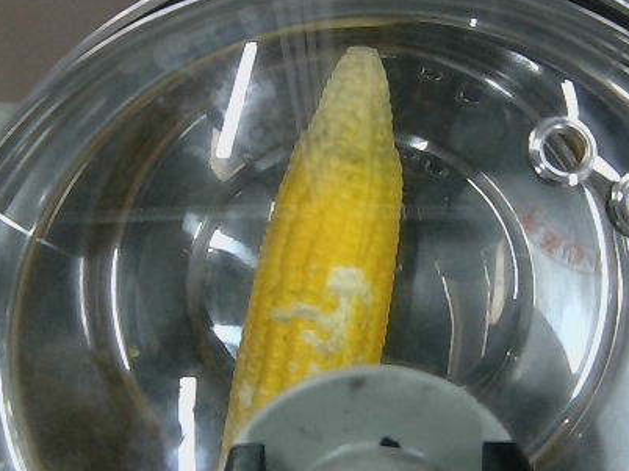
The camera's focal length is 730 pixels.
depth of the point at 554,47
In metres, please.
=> 0.185 metres from the camera.
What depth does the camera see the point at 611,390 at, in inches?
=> Approximately 10.6 inches.
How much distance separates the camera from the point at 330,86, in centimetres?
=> Roughly 22.8 centimetres from the viewpoint.
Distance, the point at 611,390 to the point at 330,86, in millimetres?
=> They're about 154 millimetres apart.
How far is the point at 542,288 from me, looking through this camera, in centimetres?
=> About 28.9 centimetres from the camera.
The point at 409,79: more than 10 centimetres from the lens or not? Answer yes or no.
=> yes
